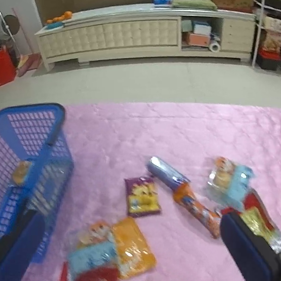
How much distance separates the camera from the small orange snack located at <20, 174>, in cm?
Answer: 37.5cm
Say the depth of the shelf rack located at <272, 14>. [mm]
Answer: 1014mm
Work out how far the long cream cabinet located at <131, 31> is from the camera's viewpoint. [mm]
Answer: 1352mm
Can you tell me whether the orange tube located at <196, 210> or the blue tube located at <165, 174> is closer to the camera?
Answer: the orange tube
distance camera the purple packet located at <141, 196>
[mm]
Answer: 339mm
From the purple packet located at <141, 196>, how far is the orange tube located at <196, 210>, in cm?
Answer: 9.3cm
